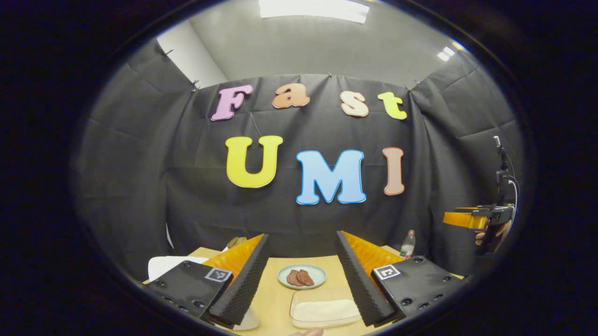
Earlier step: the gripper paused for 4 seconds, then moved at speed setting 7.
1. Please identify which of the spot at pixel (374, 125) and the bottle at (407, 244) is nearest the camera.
The bottle at (407, 244).
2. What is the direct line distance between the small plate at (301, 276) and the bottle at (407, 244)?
About 0.518 metres.
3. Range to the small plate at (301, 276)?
About 0.516 metres.
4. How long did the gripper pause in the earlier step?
It paused for 4 seconds.
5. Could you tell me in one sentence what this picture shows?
A fisheye view past two gripper jaws shows a table holding a plate of brown food, with colourful letters on a black curtain behind it.
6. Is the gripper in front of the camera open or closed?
It is open.
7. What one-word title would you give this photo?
Gripper
